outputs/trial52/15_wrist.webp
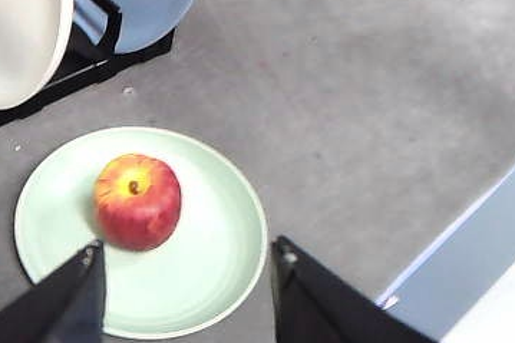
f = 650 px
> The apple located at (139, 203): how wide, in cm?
About 6.8 cm.
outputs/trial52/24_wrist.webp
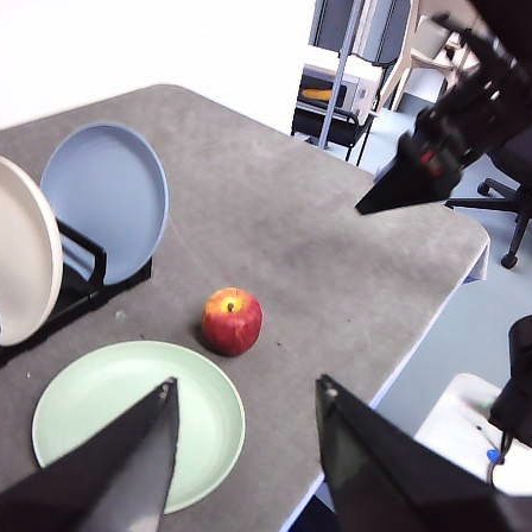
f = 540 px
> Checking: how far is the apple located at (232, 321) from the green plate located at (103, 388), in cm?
About 15.4 cm.
